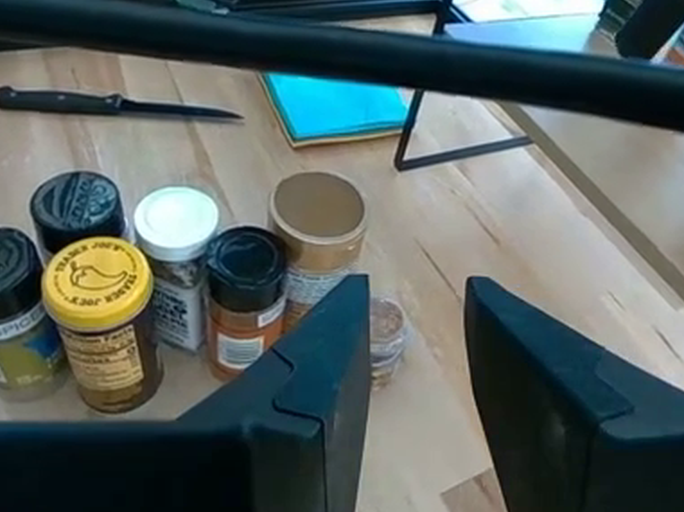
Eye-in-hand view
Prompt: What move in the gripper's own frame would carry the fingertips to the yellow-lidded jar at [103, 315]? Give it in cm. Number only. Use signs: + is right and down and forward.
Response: -13.3, 8.9, 13.7

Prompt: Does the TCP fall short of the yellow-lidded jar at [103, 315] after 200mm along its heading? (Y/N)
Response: N

